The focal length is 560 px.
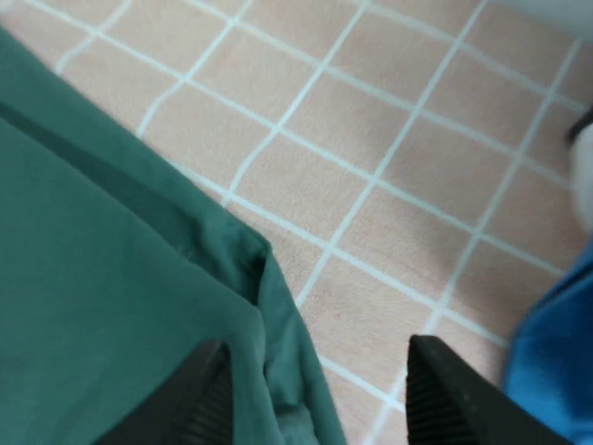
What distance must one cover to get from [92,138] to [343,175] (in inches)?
4.02

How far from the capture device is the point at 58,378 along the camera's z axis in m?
0.19

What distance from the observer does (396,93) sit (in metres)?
0.24

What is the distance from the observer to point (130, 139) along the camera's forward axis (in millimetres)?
228

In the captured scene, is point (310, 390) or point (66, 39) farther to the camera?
point (66, 39)

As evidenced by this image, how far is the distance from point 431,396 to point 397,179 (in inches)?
5.42

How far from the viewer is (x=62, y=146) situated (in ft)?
0.75

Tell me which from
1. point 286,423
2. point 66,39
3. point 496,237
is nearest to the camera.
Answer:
point 286,423

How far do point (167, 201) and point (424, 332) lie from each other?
0.357 feet

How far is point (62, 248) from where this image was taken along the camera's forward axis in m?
0.21

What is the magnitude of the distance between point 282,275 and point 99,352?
0.230 ft

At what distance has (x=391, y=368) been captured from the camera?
0.657ft

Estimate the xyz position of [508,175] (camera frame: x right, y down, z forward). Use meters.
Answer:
(0.086, -0.019, 0.228)

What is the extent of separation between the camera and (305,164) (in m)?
0.23

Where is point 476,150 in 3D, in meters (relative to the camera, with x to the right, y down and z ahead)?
(0.075, -0.030, 0.233)

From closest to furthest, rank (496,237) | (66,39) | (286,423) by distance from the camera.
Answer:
(286,423) < (496,237) < (66,39)

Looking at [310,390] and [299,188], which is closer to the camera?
[310,390]

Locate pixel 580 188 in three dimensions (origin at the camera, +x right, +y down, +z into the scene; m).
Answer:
(0.111, -0.013, 0.219)

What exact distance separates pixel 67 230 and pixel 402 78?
0.498 feet

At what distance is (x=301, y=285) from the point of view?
0.690 ft

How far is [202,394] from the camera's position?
91 millimetres

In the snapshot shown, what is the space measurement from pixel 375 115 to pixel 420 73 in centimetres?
3.0
